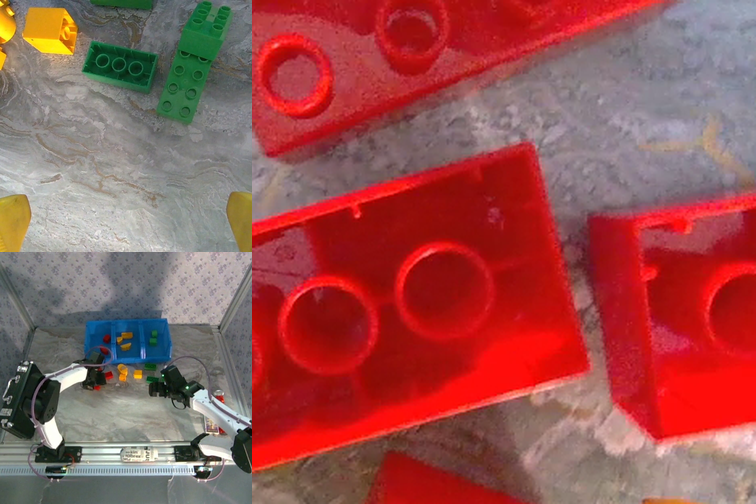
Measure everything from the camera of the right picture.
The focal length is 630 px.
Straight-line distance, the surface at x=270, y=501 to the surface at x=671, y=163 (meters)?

0.089 meters

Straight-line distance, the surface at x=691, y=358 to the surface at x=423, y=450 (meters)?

0.047 meters

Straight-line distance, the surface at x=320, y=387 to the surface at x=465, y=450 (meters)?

0.032 meters

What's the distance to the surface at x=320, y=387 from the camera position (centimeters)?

8.8 centimeters

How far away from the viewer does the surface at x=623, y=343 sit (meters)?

0.099 meters

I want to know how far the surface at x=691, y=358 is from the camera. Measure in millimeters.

104 millimeters

